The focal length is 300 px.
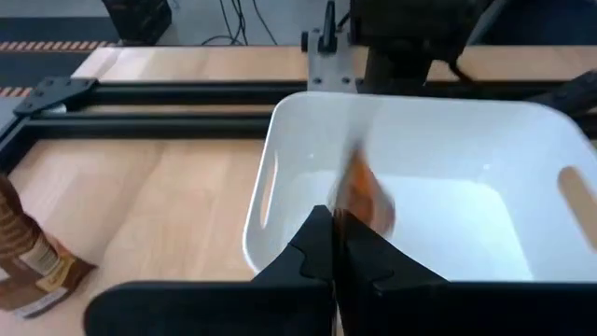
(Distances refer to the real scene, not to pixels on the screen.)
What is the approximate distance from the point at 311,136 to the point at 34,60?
8.663 ft

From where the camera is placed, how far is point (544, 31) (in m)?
0.904

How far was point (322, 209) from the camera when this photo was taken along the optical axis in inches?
4.00

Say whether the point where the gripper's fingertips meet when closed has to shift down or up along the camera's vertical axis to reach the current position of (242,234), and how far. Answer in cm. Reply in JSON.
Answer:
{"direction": "down", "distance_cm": 3.0}

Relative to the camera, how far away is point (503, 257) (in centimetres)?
21.7

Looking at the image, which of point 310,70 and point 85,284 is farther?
point 310,70

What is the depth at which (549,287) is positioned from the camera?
34mm

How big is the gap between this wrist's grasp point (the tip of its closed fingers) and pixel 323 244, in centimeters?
3.6

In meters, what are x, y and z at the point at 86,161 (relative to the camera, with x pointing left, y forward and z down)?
(0.207, 0.288, -0.010)

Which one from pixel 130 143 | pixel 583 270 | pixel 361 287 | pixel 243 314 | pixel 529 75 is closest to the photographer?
pixel 243 314

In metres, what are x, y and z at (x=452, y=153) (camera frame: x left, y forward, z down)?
(-0.119, 0.235, -0.014)

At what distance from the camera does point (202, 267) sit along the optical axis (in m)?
0.219

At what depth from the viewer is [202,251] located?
0.744 feet

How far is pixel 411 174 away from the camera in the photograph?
256 mm

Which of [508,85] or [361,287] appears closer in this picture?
[361,287]

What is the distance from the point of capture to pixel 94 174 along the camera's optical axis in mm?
278

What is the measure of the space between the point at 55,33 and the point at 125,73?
103.87 inches

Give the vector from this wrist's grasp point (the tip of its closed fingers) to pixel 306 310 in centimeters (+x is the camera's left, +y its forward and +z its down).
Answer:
(0.9, -7.4, -0.3)

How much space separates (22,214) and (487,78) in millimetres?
437

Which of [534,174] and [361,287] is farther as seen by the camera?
[534,174]

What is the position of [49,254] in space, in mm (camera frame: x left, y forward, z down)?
(153, 182, 51)

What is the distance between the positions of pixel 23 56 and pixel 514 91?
9.277ft

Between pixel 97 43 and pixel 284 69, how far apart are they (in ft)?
7.916

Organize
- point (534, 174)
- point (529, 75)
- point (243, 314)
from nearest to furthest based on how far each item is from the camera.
point (243, 314)
point (534, 174)
point (529, 75)

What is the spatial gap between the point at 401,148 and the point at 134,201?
227 millimetres

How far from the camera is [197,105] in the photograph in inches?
13.12

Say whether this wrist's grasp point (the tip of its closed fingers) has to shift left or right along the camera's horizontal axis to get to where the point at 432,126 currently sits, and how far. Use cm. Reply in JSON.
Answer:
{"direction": "right", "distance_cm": 8.6}
